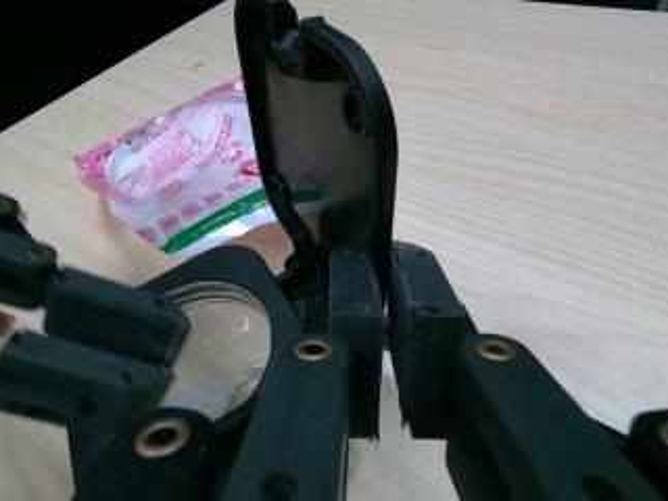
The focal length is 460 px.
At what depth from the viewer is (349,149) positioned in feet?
0.264

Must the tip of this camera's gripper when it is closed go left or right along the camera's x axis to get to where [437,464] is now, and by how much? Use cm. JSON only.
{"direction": "right", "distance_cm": 3.2}

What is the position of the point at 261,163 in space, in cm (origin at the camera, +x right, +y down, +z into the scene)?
(-2.4, -2.9, 15.2)

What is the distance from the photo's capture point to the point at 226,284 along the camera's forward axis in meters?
0.157

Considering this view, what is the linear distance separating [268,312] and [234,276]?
25 mm

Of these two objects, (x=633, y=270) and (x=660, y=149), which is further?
(x=660, y=149)

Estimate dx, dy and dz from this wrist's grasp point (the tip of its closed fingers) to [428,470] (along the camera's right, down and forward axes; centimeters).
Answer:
(2.8, 8.2, 6.9)

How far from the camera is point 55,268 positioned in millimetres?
134

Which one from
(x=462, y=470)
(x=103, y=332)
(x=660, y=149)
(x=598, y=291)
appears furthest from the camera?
(x=660, y=149)

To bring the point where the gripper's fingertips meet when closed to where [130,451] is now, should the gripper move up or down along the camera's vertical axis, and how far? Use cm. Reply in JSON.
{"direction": "down", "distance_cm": 1.8}

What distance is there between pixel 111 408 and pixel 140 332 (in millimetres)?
26

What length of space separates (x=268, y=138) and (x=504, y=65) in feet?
0.987

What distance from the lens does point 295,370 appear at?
66mm

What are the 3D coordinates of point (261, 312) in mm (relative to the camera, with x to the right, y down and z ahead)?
(-24, 21, 153)

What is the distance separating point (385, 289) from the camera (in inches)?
3.72

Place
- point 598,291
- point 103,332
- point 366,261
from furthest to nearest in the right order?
point 598,291
point 103,332
point 366,261

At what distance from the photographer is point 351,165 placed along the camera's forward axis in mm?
82

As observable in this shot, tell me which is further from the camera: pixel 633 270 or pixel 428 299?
pixel 633 270

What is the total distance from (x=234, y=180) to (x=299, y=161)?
0.141m

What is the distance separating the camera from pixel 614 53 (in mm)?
354

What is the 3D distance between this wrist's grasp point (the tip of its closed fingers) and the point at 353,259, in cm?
2.3

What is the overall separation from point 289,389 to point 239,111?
253 mm

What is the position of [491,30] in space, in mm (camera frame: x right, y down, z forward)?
(145, -203, 414)

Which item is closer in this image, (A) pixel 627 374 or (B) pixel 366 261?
(B) pixel 366 261

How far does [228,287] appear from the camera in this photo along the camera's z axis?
6.19 inches

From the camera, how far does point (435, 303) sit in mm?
78

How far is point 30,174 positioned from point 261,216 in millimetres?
282
